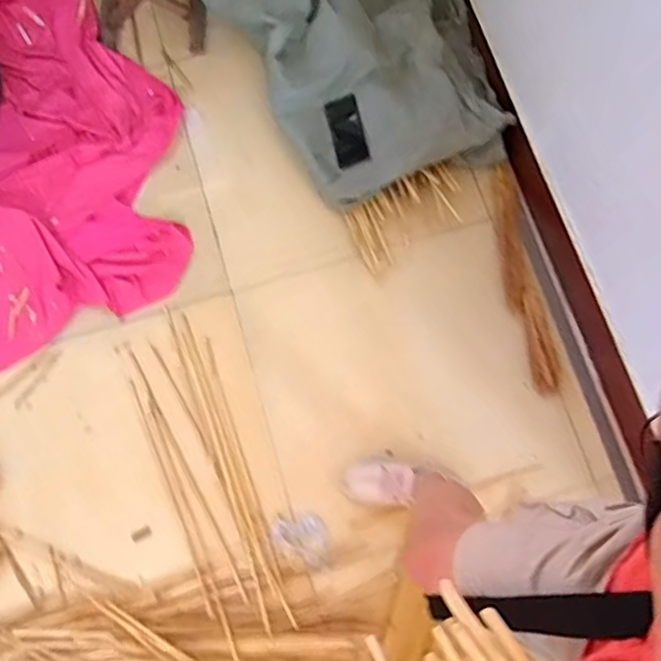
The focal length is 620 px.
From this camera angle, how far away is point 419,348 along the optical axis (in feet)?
4.273

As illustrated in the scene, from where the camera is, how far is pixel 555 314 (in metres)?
1.289

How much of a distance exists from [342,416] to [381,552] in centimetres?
27.8

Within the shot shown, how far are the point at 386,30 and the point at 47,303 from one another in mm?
939

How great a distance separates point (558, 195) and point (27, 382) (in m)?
1.139

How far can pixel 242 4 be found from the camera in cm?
137.5

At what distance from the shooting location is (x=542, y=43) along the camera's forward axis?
3.806 feet

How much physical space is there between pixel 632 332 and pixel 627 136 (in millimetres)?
346

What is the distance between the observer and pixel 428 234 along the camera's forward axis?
1.324 m

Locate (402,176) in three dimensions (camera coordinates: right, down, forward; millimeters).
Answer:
(155, -331, 1333)

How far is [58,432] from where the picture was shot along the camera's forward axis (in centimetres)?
125.9

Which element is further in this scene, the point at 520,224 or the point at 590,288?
the point at 520,224

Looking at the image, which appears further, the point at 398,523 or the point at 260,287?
the point at 260,287

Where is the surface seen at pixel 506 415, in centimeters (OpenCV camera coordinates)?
(35.9, 17.4, 126.8)

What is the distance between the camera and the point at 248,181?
137.0 centimetres

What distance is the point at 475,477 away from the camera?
4.140 feet

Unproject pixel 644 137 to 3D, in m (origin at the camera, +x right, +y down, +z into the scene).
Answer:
(0.506, -0.311, 0.998)

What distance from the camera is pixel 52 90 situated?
4.663ft

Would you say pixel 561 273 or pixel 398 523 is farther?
pixel 561 273

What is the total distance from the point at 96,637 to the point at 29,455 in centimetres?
37.6

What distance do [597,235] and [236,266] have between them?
0.720m
